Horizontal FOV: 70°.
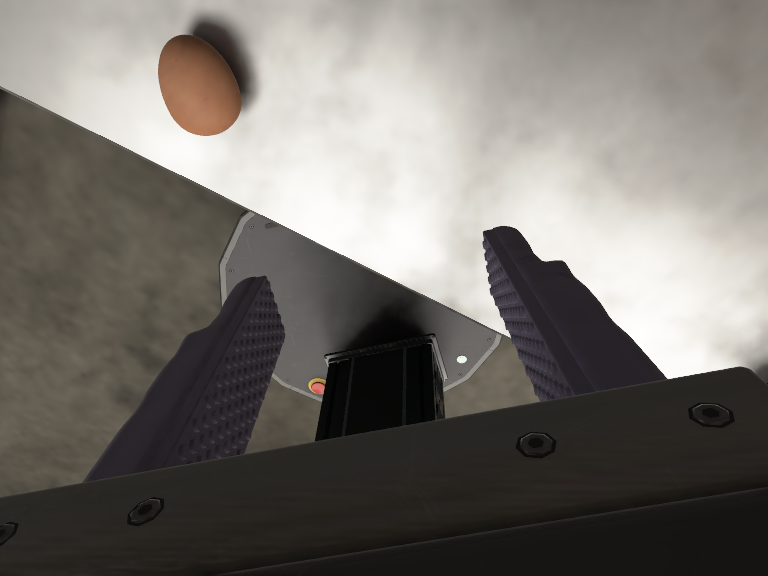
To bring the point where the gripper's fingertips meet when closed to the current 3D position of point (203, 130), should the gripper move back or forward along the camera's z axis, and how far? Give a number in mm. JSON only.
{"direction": "forward", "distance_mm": 131}

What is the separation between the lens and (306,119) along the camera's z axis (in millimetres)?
347

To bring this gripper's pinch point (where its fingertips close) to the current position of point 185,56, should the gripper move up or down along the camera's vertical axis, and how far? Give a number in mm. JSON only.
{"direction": "up", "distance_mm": 123}

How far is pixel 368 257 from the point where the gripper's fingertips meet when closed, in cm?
21.6

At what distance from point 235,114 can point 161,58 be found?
4.7 cm

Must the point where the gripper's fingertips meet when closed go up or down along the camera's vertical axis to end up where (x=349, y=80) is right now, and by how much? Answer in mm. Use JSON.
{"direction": "up", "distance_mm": 125}

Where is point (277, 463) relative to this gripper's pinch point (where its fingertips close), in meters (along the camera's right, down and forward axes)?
(-0.013, 0.025, -0.112)

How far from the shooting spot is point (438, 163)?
0.359 meters

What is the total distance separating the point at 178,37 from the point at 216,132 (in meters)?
0.053

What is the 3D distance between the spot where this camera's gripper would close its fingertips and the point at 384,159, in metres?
0.193

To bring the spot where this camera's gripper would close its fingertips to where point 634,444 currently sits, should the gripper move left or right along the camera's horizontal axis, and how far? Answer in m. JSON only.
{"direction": "right", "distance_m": 0.030}

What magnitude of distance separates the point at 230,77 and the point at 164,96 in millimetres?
38

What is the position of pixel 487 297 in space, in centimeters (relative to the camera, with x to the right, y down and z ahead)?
(7.9, 0.7, 41.6)

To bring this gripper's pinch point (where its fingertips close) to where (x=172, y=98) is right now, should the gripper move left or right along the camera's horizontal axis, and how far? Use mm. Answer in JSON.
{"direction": "left", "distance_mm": 116}

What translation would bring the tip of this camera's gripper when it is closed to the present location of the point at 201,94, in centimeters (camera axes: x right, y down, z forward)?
(-9.9, -10.6, 11.6)

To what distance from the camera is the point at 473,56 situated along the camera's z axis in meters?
0.323

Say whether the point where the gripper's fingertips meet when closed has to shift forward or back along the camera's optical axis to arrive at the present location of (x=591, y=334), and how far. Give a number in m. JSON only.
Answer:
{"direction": "back", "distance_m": 0.080}

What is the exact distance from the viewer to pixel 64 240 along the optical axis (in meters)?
1.334

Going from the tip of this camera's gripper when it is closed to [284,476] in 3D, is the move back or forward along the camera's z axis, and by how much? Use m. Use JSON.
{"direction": "back", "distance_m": 0.114}

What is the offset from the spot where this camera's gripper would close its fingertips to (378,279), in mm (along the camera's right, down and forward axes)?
(-9, -16, 878)
